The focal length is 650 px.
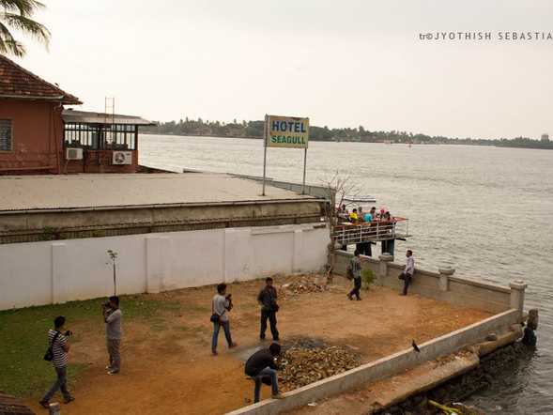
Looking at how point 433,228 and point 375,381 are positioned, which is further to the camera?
point 433,228

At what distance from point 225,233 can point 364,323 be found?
5906mm

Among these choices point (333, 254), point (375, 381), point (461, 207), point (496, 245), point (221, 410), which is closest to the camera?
point (221, 410)

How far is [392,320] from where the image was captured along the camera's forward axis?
19196mm

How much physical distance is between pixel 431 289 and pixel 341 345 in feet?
21.0

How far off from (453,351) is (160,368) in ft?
26.2

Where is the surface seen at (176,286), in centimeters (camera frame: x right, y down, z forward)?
(-324, 258, 2104)

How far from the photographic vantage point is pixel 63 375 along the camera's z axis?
11971mm

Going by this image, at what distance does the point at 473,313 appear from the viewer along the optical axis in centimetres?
2047

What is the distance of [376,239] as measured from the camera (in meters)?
30.4

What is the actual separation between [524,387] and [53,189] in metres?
16.4

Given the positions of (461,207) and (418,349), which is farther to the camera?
(461,207)

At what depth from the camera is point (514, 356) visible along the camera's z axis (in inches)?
813

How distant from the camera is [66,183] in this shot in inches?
919

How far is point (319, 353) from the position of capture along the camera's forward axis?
1524 cm

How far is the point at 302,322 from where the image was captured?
18480mm

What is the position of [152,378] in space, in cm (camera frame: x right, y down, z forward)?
(-267, 369, 1392)

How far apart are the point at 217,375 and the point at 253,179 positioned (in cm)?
1816

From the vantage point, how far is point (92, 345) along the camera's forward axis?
1560cm

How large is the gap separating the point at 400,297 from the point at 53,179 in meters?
13.3

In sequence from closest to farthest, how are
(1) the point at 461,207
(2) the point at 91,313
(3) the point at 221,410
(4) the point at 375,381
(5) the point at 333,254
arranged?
(3) the point at 221,410
(4) the point at 375,381
(2) the point at 91,313
(5) the point at 333,254
(1) the point at 461,207

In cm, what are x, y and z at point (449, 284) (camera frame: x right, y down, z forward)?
(574, 257, 2142)

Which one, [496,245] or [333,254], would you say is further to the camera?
[496,245]
